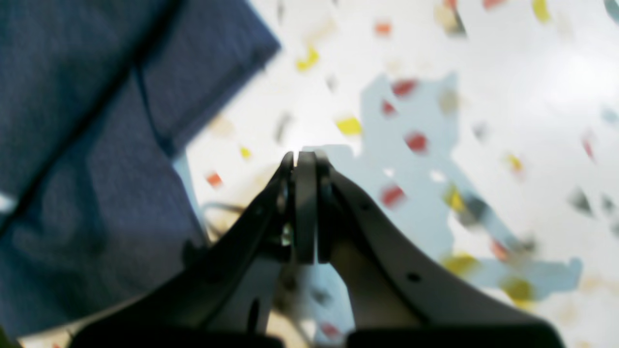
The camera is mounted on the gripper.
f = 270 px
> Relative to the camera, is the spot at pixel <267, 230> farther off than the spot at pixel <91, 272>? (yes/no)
no
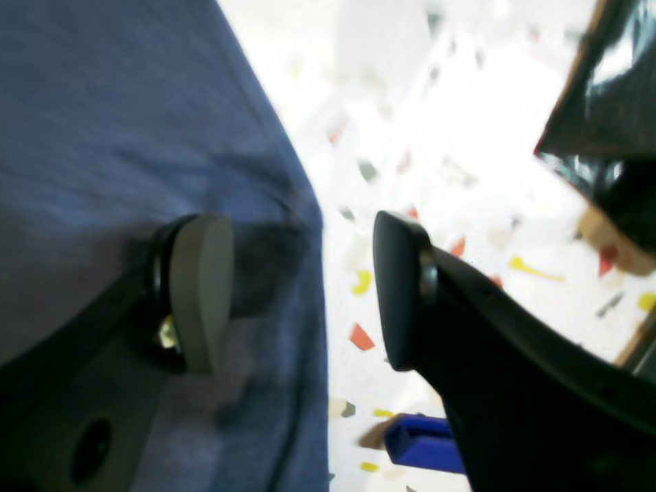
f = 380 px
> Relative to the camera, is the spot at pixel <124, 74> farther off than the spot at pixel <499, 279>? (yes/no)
no
